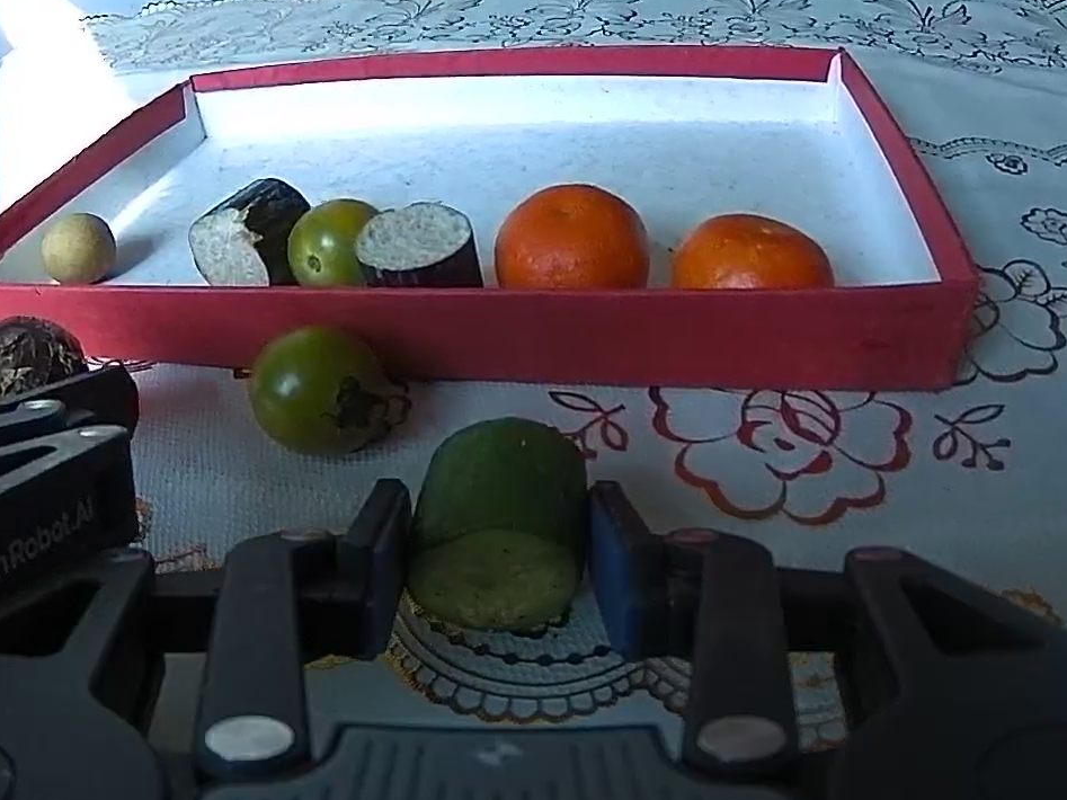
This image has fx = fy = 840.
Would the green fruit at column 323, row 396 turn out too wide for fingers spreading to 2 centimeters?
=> yep
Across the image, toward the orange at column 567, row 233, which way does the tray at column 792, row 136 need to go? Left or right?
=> left
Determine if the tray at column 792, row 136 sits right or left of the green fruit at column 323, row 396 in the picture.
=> right
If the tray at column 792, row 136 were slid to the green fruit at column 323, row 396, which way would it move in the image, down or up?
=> down
